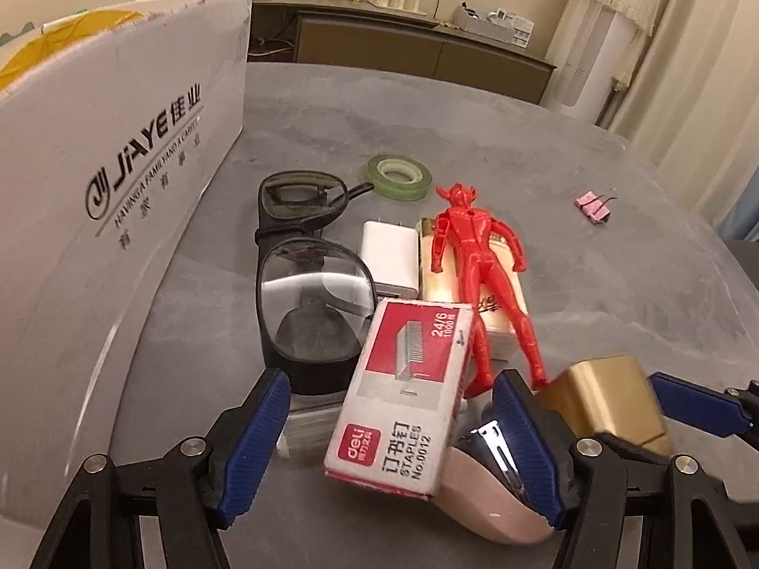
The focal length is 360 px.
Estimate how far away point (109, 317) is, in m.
0.11
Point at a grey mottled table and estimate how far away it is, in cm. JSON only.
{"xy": [598, 282], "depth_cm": 24.3}
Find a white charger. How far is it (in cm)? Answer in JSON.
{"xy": [388, 262], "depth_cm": 17.8}
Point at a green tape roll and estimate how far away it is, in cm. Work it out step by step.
Location: (397, 177)
Endpoints: (365, 173), (431, 184)
Apparent span = sqrt((431 - 365)^2 + (184 - 173)^2) = 67 px
Physical span: about 4.8 cm
Distance = focal length * physical span / apparent span = 360 * 4.8 / 67 = 25.8 cm
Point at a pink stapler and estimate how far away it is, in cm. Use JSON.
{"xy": [486, 493], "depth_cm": 10.9}
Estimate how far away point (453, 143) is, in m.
0.34
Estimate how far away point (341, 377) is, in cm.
13.6
